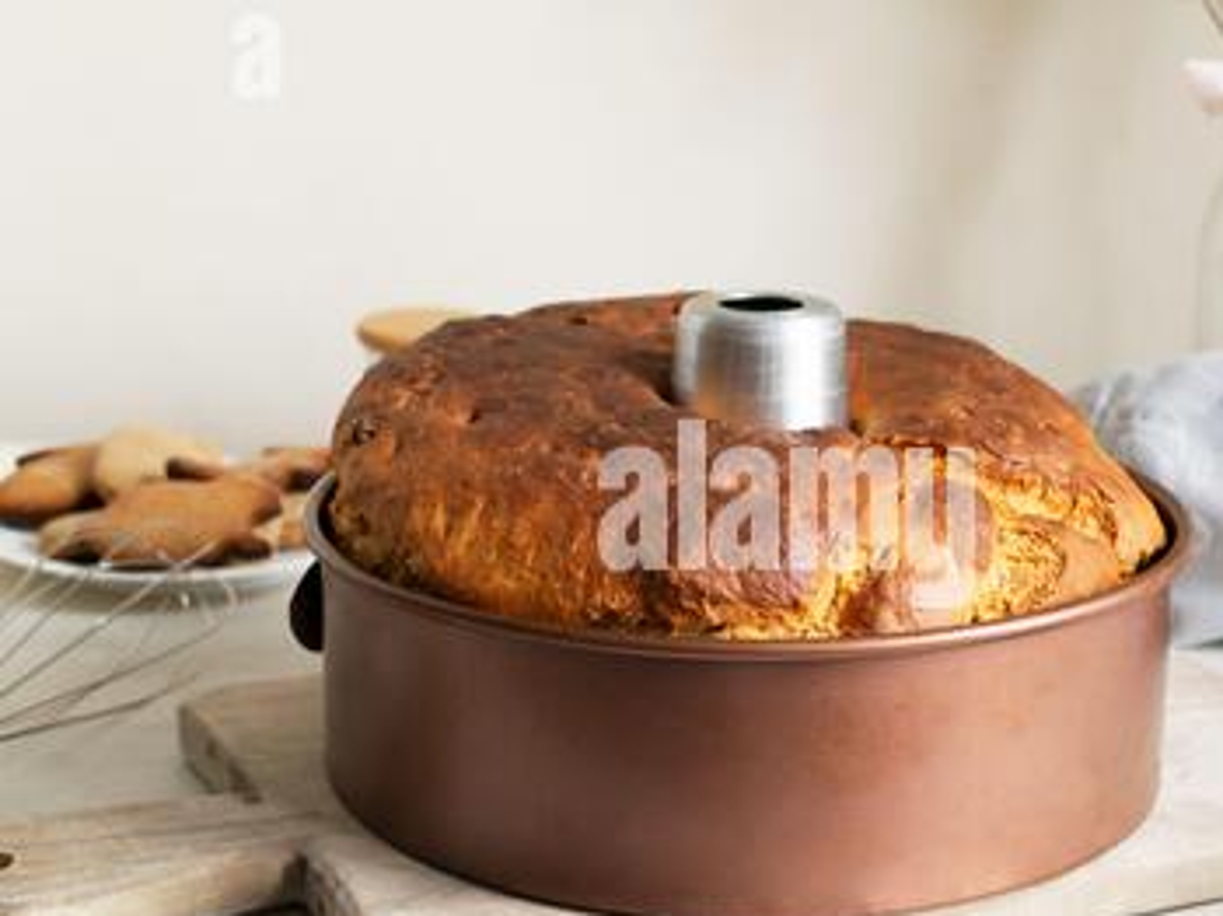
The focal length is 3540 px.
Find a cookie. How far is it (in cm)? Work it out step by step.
Position in the image: (169, 526)
Edges: (40, 543), (281, 508)
Apparent span = sqrt((281 - 40)^2 + (543 - 508)^2) = 244 px
Real span: about 9.3 cm
Depth = focal length * real span / apparent span = 3540 * 9.3 / 244 = 134.9 cm
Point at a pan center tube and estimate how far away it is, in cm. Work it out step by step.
Position in the image: (763, 361)
Edges: (679, 344), (843, 375)
Apparent span = sqrt((843 - 679)^2 + (375 - 344)^2) = 167 px
Real span: about 5.1 cm
Depth = focal length * real span / apparent span = 3540 * 5.1 / 167 = 108.1 cm
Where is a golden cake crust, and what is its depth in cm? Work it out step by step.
Position in the image: (599, 386)
Edges: (333, 449), (1151, 505)
Apparent span = sqrt((1151 - 333)^2 + (505 - 449)^2) = 820 px
Real span: about 25.1 cm
Depth = focal length * real span / apparent span = 3540 * 25.1 / 820 = 108.4 cm
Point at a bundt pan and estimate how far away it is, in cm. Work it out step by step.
Position in the image: (739, 746)
Edges: (333, 739), (1158, 753)
Apparent span = sqrt((1158 - 333)^2 + (753 - 739)^2) = 825 px
Real span: about 24.3 cm
Depth = focal length * real span / apparent span = 3540 * 24.3 / 825 = 104.3 cm
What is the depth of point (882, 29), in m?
1.704
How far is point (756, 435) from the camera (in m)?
1.062
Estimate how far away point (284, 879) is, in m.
1.077
